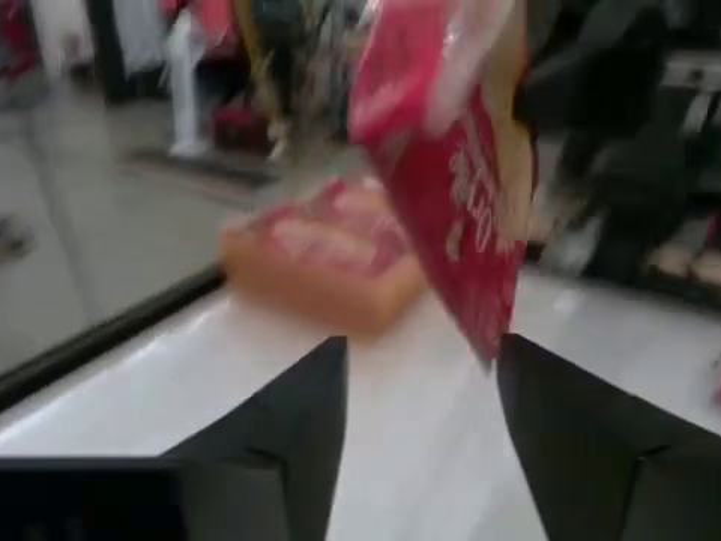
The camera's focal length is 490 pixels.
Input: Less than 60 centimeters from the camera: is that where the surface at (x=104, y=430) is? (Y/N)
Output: Y
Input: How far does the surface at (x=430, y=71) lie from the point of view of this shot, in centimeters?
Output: Close to 10.3 centimeters.
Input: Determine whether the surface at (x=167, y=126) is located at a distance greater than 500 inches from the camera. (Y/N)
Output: N
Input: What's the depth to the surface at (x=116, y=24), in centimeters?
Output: It's roughly 508.4 centimeters from the lens.
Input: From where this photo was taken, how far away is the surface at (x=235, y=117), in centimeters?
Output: Roughly 401.1 centimeters from the viewpoint.
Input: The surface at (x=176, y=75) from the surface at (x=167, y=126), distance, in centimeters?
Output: Approximately 97.8 centimeters.
